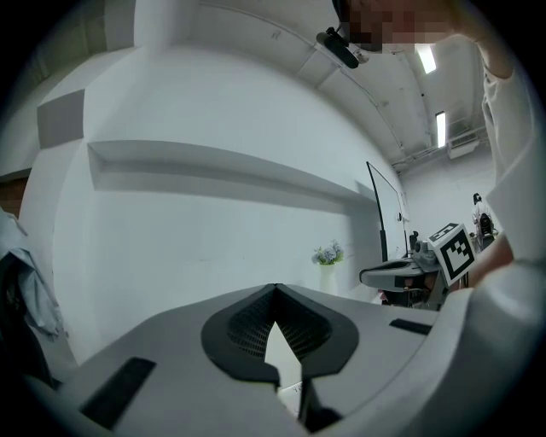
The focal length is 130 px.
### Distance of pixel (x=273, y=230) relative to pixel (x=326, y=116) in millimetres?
1336 mm

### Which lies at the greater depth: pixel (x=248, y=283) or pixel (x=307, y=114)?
pixel (x=307, y=114)

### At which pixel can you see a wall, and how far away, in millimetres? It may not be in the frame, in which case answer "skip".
(x=214, y=231), 549 mm

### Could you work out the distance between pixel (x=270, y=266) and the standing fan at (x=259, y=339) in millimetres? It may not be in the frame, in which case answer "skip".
skip

